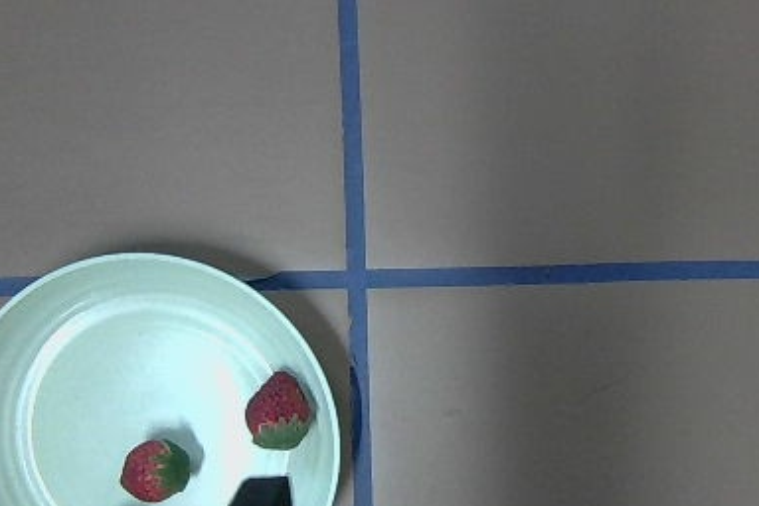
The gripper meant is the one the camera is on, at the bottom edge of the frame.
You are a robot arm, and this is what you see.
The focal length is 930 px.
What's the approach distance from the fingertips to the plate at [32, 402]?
~0.300 m.
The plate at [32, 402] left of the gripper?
Yes.
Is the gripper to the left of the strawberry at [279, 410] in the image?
No.
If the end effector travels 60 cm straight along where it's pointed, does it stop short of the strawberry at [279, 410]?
No.
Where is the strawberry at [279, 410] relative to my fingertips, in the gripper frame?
0.127 m left, 0.086 m down and 0.282 m forward.
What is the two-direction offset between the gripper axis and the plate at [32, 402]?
0.261 m left and 0.090 m down.
